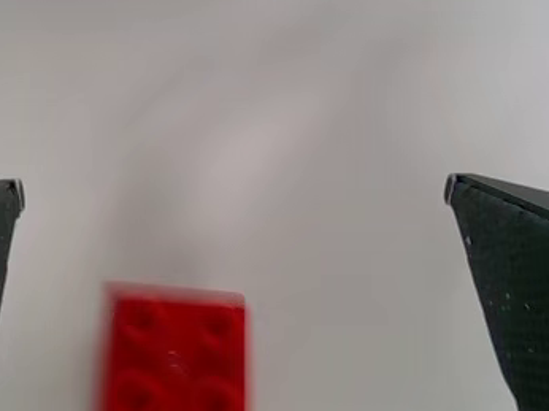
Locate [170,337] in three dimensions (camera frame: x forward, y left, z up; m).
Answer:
(0.137, 0.023, -0.028)

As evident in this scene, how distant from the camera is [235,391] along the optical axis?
0.445ft

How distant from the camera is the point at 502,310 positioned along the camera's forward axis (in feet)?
0.304

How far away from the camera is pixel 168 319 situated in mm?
138

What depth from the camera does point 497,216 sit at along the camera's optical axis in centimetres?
9.3

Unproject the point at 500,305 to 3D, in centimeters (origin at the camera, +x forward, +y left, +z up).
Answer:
(9.3, -3.2, -1.4)

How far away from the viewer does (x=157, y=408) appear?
13.1cm

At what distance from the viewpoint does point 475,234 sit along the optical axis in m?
0.101

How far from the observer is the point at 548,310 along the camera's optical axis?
0.265 ft

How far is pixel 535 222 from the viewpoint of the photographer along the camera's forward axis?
82 millimetres

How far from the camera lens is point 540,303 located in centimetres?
8.2

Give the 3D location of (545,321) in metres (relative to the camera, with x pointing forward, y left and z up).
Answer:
(0.082, -0.033, -0.014)
